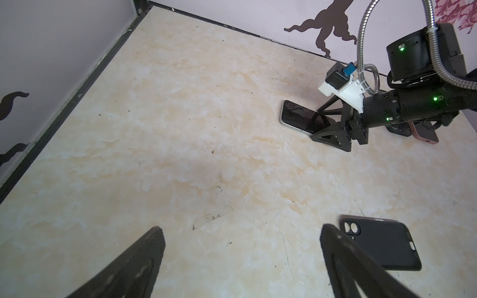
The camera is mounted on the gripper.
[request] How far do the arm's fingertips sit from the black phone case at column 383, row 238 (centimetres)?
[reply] 36.9
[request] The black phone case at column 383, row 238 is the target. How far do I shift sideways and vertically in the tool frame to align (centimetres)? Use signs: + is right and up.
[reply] 27.1, -20.7
